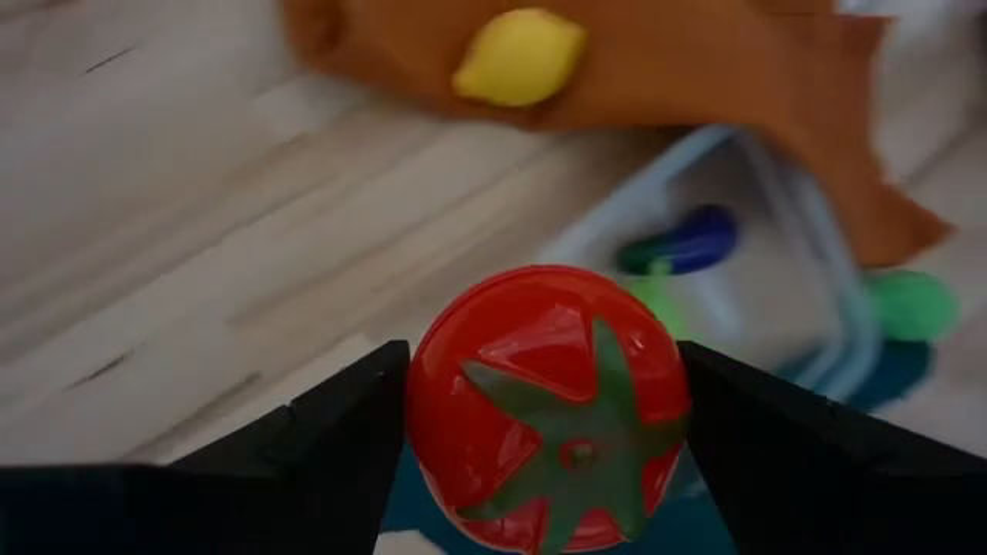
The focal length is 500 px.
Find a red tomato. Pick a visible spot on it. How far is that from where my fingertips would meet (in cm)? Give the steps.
Where the fingertips would meet: pixel (543, 369), depth ≈ 11.0 cm
Red tomato: pixel (548, 407), depth ≈ 8.1 cm
Ahead = object depth − fingertip depth = 8.1 − 11.0 = -2.9 cm
Right of the fingertips ≈ -0.2 cm
Down from the fingertips ≈ 0.1 cm
Straight-line distance = √(ahead² + right² + down²) = √((-2.9)² + (-0.2)² + 0.1²) = 2.9 cm
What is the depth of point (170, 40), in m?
0.22
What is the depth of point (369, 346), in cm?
25.7
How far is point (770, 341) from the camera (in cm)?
34.5
